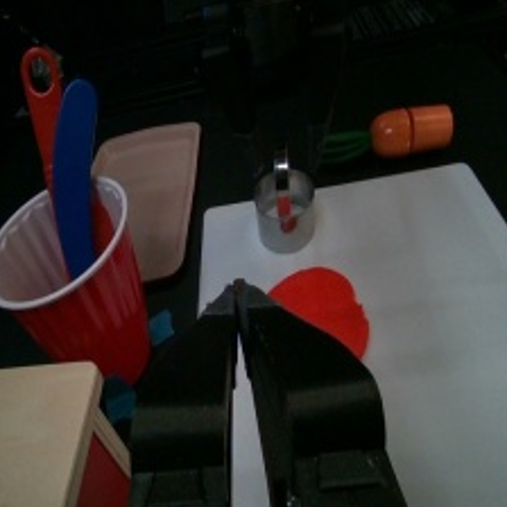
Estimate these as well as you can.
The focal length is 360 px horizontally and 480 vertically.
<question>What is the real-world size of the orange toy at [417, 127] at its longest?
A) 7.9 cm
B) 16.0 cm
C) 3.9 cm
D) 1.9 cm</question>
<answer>A</answer>
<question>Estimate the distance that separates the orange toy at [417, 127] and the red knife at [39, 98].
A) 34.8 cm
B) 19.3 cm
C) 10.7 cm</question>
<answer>A</answer>
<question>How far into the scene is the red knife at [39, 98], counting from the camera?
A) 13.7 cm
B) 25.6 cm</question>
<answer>B</answer>
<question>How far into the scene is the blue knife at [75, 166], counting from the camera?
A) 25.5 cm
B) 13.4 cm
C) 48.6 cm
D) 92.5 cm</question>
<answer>A</answer>
